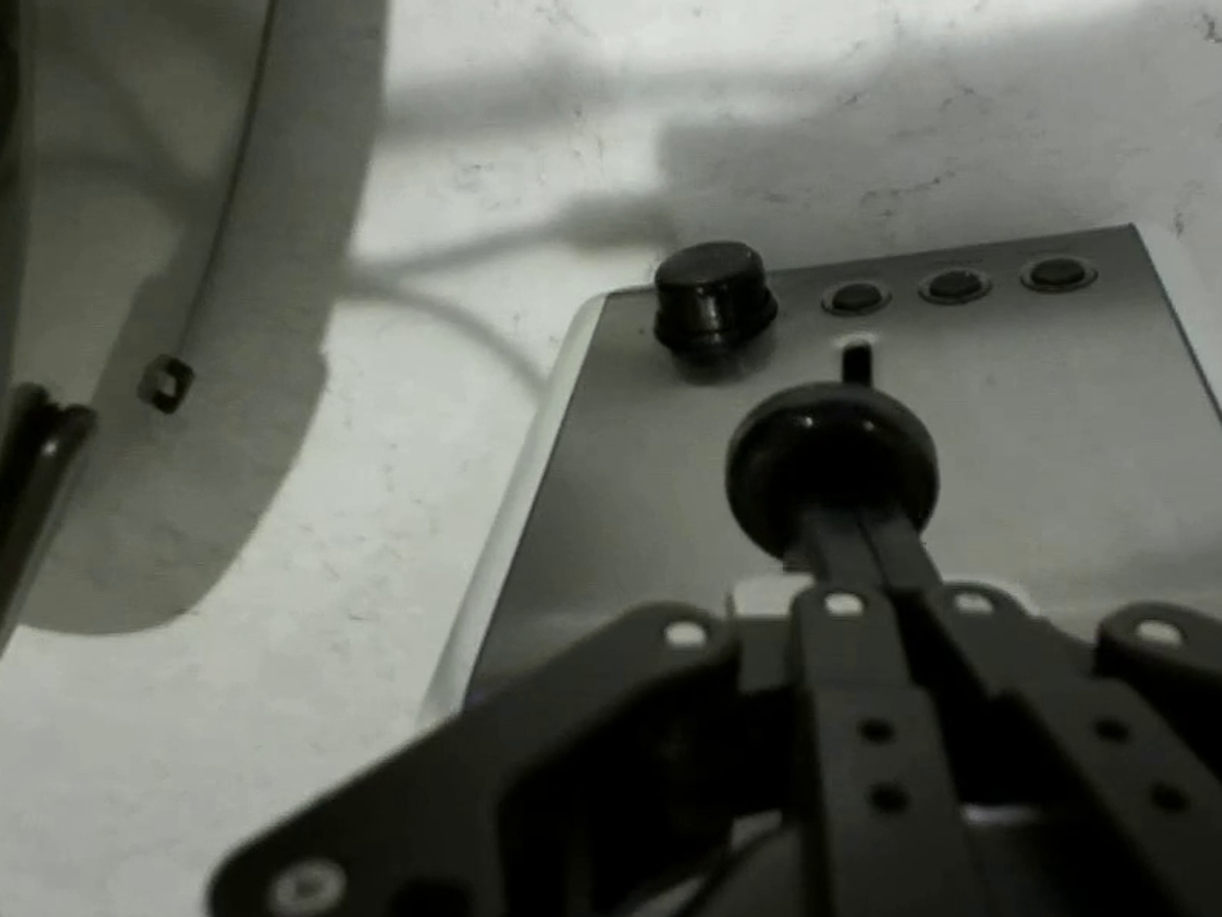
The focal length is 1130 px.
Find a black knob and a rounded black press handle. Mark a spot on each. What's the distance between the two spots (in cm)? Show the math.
Black knob: at (715, 298), depth ≈ 25.5 cm
Rounded black press handle: at (831, 444), depth ≈ 16.3 cm
Offset across the image ≈ 3.4 cm
Depth offset = 25.5 − 16.3 = 9.2 cm
Distance = √(offset across the image² + depth offset²) = √(3.4² + 9.2²) = 9.8 cm
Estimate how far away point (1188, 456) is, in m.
0.196
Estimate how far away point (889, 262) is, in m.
0.273
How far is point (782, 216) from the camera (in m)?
0.304
